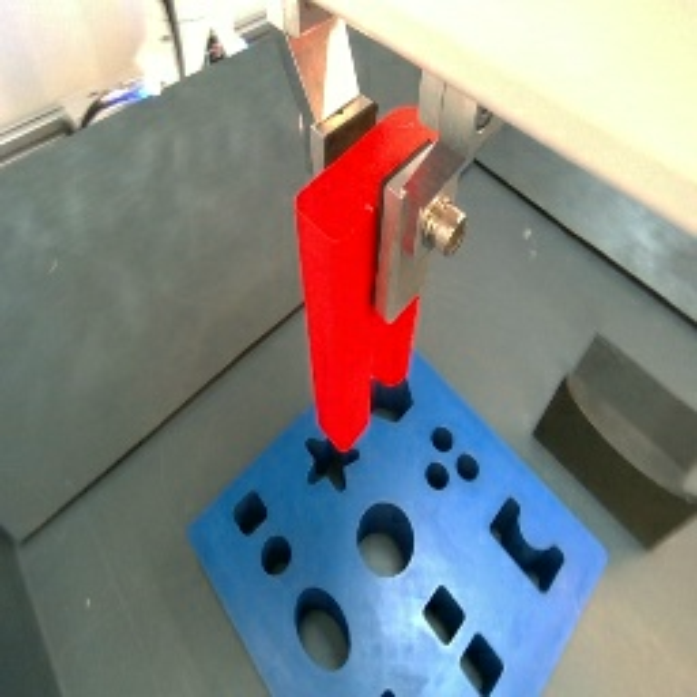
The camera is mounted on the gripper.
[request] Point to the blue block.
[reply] (412, 559)
